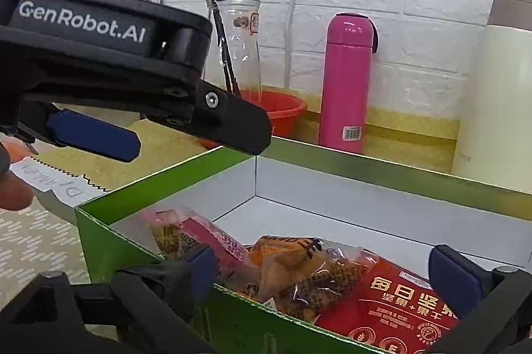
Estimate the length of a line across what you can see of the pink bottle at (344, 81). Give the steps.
True size ~ 6.2 cm
Endpoints: (323, 80), (369, 84)
Apparent size = sqrt((369 - 323)**2 + (84 - 80)**2) = 46 px
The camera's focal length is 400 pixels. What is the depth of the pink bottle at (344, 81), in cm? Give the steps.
Distance from the camera = focal length * true size / apparent size = 400 * 6.2 / 46 = 53.9 cm
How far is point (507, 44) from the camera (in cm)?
41.5
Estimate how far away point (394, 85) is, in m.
0.588
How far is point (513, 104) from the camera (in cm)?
41.9
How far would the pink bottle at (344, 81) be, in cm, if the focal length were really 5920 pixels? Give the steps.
Distance from the camera = focal length * true size / apparent size = 5920 * 6.2 / 46 = 797.9 cm
